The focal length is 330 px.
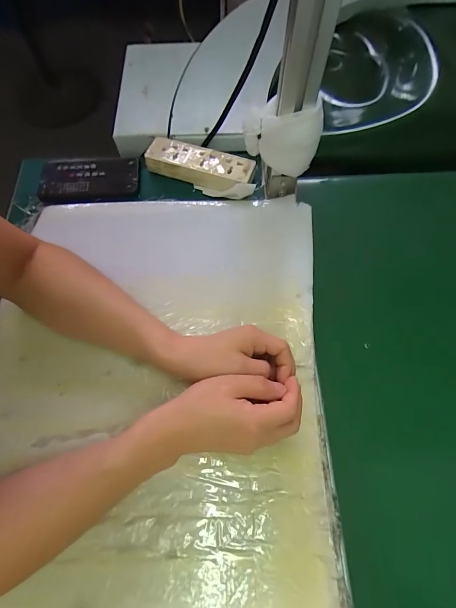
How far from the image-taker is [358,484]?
0.701m

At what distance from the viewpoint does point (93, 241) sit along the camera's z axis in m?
0.524

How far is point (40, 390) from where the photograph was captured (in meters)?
0.396

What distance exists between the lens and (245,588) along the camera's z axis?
31.6 cm

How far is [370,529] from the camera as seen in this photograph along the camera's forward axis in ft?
2.132

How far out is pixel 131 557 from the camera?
1.081 feet

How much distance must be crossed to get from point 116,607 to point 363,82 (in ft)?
2.698

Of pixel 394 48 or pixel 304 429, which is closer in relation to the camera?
pixel 304 429

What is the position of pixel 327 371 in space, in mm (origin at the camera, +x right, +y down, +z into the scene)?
(235, 160, 775)

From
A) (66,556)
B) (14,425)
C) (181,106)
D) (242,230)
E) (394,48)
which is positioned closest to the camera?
(66,556)

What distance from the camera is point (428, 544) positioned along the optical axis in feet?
1.992

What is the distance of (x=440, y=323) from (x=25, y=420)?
2.384ft

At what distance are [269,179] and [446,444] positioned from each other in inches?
24.85

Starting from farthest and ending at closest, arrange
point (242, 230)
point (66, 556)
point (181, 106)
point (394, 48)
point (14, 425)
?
point (181, 106) → point (394, 48) → point (242, 230) → point (14, 425) → point (66, 556)

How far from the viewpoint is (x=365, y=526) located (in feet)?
2.150

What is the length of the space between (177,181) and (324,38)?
0.294m

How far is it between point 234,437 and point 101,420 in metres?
0.174

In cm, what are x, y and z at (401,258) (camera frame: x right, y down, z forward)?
(33.2, -8.7, 62.6)

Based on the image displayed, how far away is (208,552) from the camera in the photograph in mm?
330

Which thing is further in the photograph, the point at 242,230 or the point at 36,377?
the point at 242,230

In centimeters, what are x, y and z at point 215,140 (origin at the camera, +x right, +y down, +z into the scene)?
(-2.0, -27.4, 54.8)

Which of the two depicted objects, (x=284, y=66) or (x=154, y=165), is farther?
(x=154, y=165)

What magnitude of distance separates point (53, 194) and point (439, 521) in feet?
2.956
